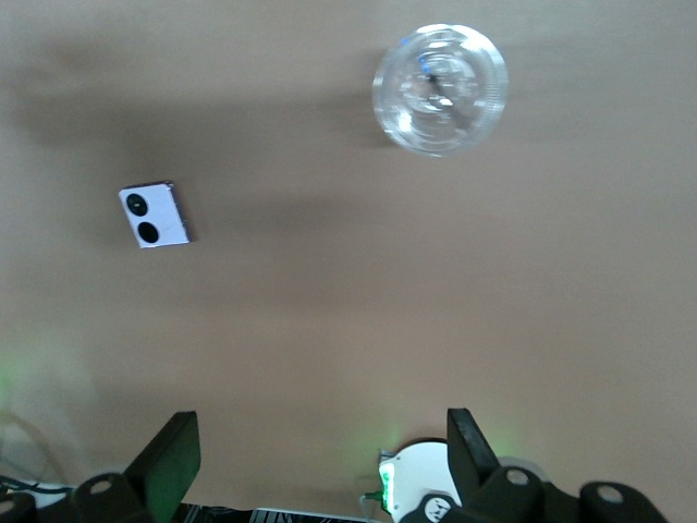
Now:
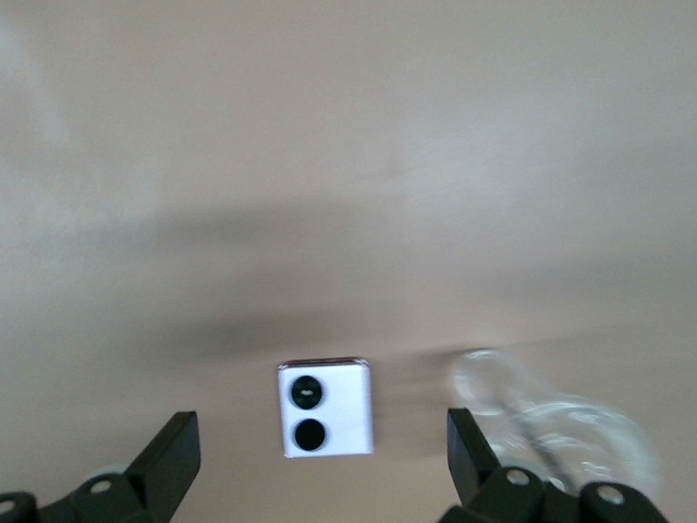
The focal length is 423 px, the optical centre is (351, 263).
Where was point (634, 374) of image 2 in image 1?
[567, 85]
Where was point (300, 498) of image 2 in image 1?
[284, 172]
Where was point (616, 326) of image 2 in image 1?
[559, 35]
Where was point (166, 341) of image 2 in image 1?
[181, 25]
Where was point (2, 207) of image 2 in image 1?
out of view
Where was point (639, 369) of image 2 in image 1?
[573, 81]
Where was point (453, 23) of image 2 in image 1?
out of view
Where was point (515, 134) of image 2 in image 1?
out of view
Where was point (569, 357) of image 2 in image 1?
[511, 63]
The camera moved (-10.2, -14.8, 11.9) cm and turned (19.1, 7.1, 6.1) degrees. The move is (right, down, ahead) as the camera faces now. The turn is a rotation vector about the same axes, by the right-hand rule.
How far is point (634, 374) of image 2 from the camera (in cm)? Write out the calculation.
Match in image 1: (567, 85)
Lens distortion: small
Without the rotation = (567, 85) rotated by (-19.1, -7.1, -6.1) degrees = (480, 224)
Shift in x = 480 − 634 = -154 px
Pixels from centre = 480 − 351 = 129 px
Depth = (focal length × move right − pixels from centre × move ahead) / shift = (423 × (-10.2) − 129 × 11.9) / (-154) = (-4314.6 − 1535.1) / (-154) = -5849.7 / (-154) = 38.0 cm
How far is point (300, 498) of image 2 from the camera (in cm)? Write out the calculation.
Match in image 1: (284, 172)
Lens distortion: small
Without the rotation = (284, 172) rotated by (-19.1, -7.1, -6.1) degrees = (228, 325)
Shift in y = 325 − 498 = -173 px
Pixels from centre = 325 − 263 = 62 px
Depth = (focal length × move down − pixels from centre × move ahead) / shift = (423 × (-14.8) − 62 × 11.9) / (-173) = (-6260.4 − 737.8) / (-173) = -6998.2 / (-173) = 40.5 cm
